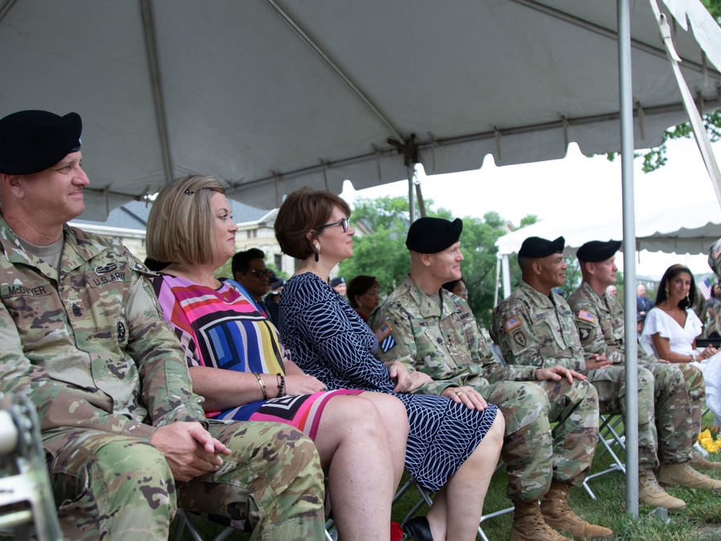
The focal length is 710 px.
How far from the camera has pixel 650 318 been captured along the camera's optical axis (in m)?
5.90

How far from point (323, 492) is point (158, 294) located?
100 centimetres

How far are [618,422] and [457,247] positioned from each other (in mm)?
2326

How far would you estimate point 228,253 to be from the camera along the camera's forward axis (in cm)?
269

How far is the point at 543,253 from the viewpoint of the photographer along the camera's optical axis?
4430 mm

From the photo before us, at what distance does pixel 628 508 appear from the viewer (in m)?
3.43

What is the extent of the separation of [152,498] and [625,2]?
9.79 feet

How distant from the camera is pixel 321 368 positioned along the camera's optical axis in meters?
2.95

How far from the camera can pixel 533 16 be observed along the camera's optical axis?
4.08m

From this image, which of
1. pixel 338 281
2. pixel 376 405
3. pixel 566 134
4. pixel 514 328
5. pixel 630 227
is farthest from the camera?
pixel 338 281

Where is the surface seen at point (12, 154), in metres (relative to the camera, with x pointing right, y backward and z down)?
(-0.99, -2.03, -0.33)

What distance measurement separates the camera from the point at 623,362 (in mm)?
4665

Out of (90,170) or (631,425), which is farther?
(90,170)

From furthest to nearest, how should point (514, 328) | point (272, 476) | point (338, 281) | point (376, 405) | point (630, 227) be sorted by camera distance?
point (338, 281), point (514, 328), point (630, 227), point (376, 405), point (272, 476)

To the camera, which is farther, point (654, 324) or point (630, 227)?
point (654, 324)

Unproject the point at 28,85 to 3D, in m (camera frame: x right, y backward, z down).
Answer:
(-2.17, -4.67, -1.21)

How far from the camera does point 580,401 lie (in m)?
3.50

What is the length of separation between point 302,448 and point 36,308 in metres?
0.84

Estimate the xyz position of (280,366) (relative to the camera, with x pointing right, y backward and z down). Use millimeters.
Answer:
(-299, -2651, 357)

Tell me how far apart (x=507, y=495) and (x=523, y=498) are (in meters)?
0.08

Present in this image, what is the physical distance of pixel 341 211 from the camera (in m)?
3.33

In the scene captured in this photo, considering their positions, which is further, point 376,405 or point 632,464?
point 632,464

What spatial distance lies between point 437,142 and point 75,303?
4.01 m
